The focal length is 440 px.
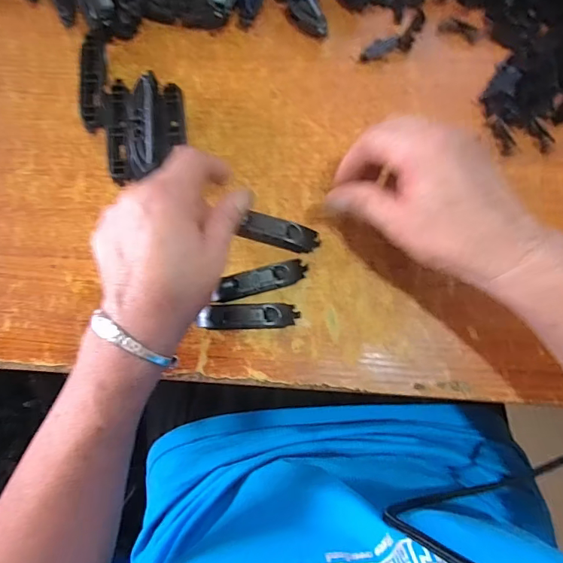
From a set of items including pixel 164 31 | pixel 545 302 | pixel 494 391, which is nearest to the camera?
pixel 545 302

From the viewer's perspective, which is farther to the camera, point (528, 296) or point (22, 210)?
point (22, 210)

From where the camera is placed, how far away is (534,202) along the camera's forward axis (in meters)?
0.365

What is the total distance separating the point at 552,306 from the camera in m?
0.255

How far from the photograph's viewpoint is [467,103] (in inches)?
14.62

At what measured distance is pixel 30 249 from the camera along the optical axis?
345mm

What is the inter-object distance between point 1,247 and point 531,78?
43.4 cm

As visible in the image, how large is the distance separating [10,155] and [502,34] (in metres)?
0.404

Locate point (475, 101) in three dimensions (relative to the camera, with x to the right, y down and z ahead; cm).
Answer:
(15.0, -13.9, 37.1)

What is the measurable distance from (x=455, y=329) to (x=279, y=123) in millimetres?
213

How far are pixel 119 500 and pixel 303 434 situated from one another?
0.581 ft

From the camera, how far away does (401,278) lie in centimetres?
35.2

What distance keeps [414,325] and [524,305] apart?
0.311ft

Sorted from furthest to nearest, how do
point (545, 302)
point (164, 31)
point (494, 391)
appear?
point (164, 31)
point (494, 391)
point (545, 302)

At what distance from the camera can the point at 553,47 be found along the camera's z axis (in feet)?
1.190

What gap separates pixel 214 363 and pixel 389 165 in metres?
0.186

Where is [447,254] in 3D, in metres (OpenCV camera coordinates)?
(0.097, -0.015, 0.271)

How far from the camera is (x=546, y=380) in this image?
0.343 meters

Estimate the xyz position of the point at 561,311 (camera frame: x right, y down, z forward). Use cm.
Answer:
(15.2, 1.7, 25.4)

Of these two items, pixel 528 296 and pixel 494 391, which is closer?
pixel 528 296

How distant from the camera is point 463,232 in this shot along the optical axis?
260 mm

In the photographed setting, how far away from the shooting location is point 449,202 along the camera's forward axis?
10.15 inches
